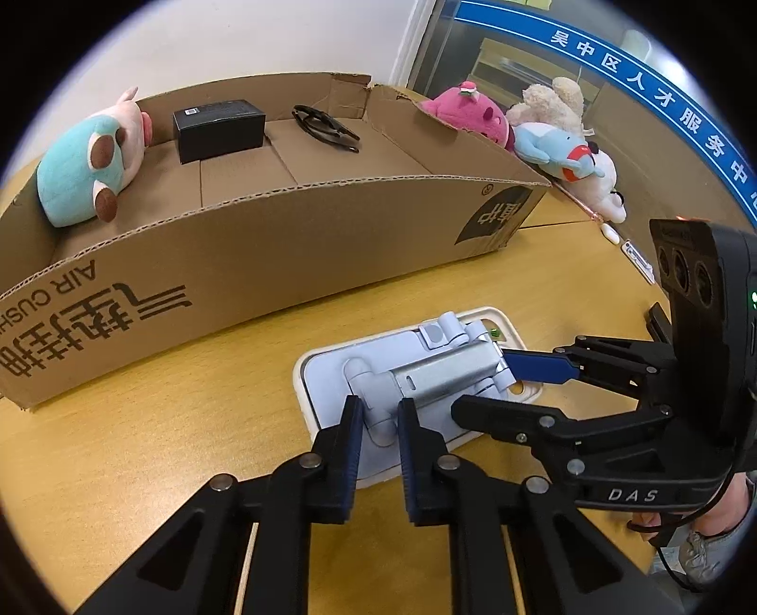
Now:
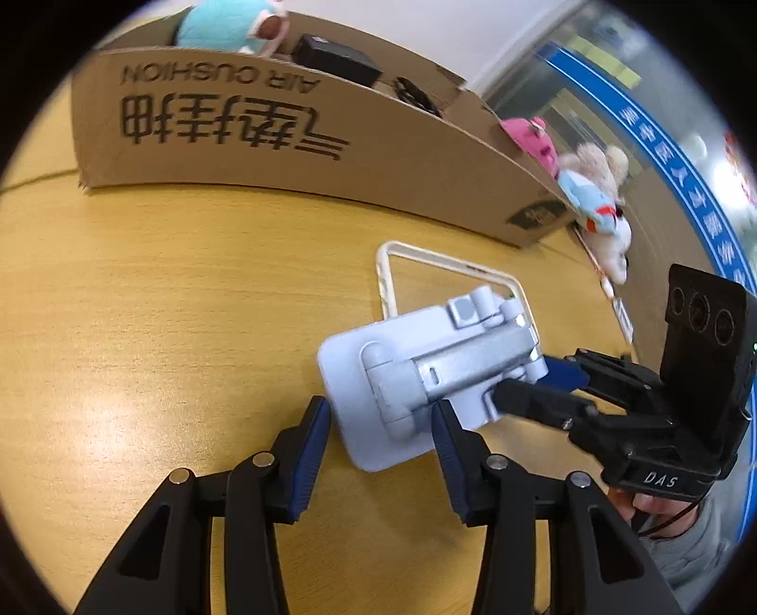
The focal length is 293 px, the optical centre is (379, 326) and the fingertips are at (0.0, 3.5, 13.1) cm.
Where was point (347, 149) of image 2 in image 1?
[189, 291]
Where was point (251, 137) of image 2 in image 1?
[98, 333]
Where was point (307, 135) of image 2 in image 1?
[139, 305]
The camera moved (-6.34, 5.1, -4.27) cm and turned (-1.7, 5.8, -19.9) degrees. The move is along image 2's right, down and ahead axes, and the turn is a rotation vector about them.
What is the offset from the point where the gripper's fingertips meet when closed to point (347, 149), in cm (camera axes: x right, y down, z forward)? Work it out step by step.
Same point in image 1: (189, 291)
Lens distortion: too large to triangulate
Depth by eye: about 14.0 cm
Right of the camera: about -1.8 cm
Down from the camera: about -9.8 cm
Offset = (right, down, depth) - fingertips = (-1.8, -9.8, 14.0) - (0.0, 3.5, 13.1) = (-1.8, -13.3, 0.9) cm
Between the fingers? no
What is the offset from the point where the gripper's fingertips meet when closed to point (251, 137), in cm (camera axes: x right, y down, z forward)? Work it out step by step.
Same point in image 1: (98, 333)
Lens distortion: too large to triangulate
Depth by eye: about 11.4 cm
Right of the camera: about -6.4 cm
Down from the camera: about -9.5 cm
Offset = (right, down, depth) - fingertips = (-6.4, -9.5, 11.4) - (0.0, 3.5, 13.1) = (-6.4, -13.0, -1.7) cm
Between the fingers? no
